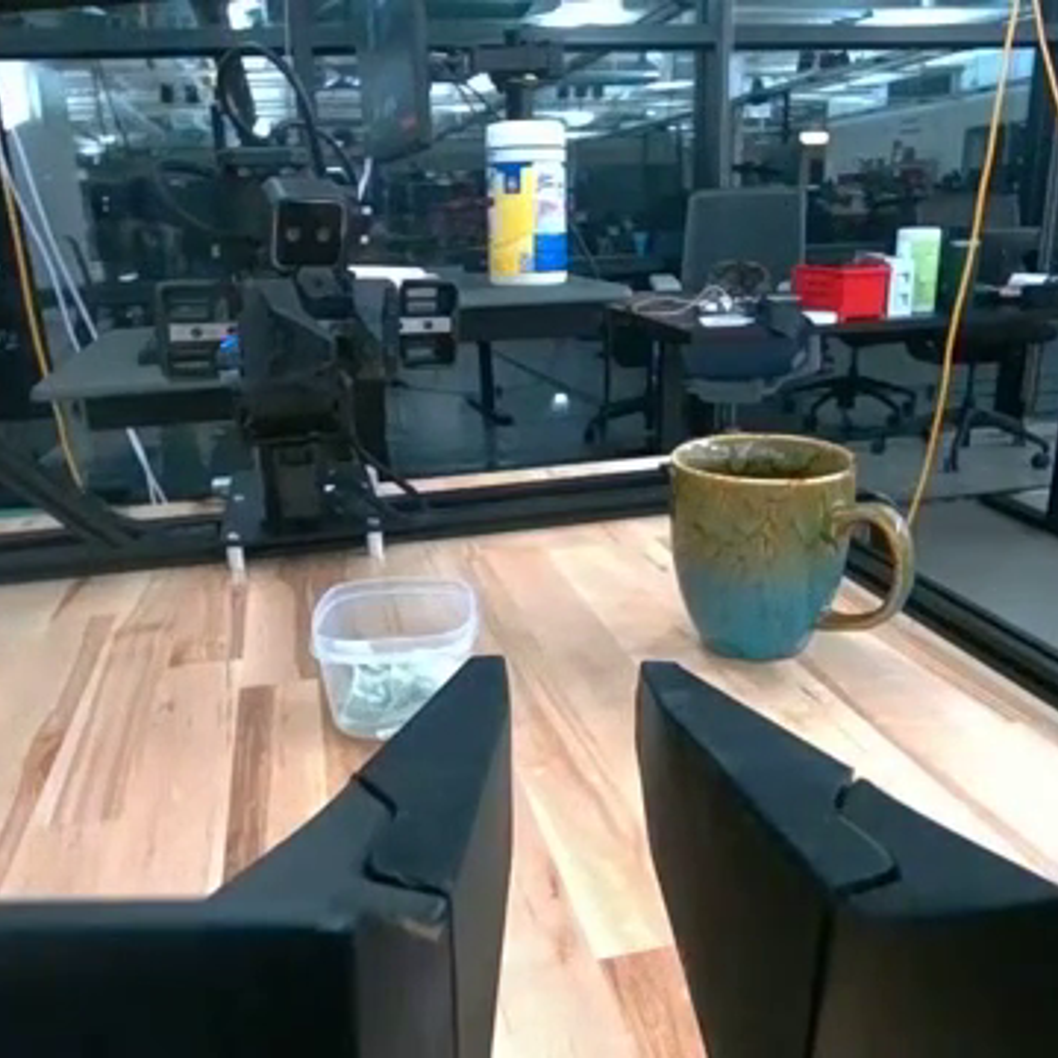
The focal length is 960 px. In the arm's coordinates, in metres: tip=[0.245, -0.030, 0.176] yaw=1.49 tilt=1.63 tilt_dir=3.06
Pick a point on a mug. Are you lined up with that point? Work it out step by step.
Mug: pixel (768, 512)
Going straight down, the gripper lands: below the image
Gap right in the image ≈ 0.126 m
Gap up in the image ≈ 0.375 m
Image right, in the arm's axes = (cos(yaw), sin(yaw)) = (cos(1.49), sin(1.49)) = (0.081, 0.997)
Image up, in the arm's axes = (-sin(yaw), cos(yaw)) = (-0.997, 0.081)
Move = gap right · image right + gap up · image up = 0.126 · (0.081, 0.997) + 0.375 · (-0.997, 0.081) = (-0.364, 0.156) m
New position = tip + move = (0.245, -0.030) + (-0.364, 0.156) = (-0.119, 0.126) m
Length of the move = √((-0.364)² + 0.156²) = 0.396 m
Lined up (within 0.02 m)? 0.396 ≥ 0.02, so no
